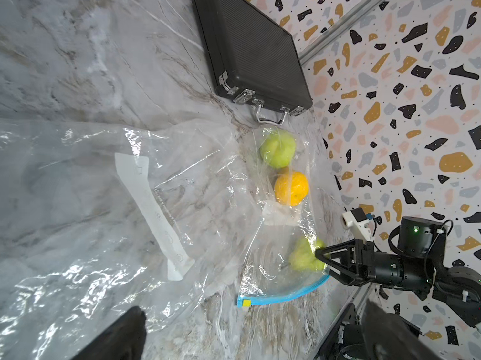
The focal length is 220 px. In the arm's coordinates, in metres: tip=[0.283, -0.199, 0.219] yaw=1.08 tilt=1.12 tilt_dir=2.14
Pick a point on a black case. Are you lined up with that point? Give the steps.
Black case: pixel (258, 76)
Going straight down, the gripper lands at: (115, 306)
Error right in the image ≈ 0.138 m
Error up in the image ≈ 0.373 m
Image right, in the arm's axes = (cos(yaw), sin(yaw)) = (cos(1.08), sin(1.08)) = (0.471, 0.882)
Image up, in the arm's axes = (-sin(yaw), cos(yaw)) = (-0.882, 0.471)
Move = error right * image right + error up * image up = 0.138 * (0.471, 0.882) + 0.373 * (-0.882, 0.471) = (-0.264, 0.297) m
New position = tip + move = (0.283, -0.199) + (-0.264, 0.297) = (0.019, 0.098) m
Length of the move = sqrt((-0.264)^2 + 0.297^2) = 0.397 m
Lined up (within 0.02 m)? 0.397 >= 0.02, so no
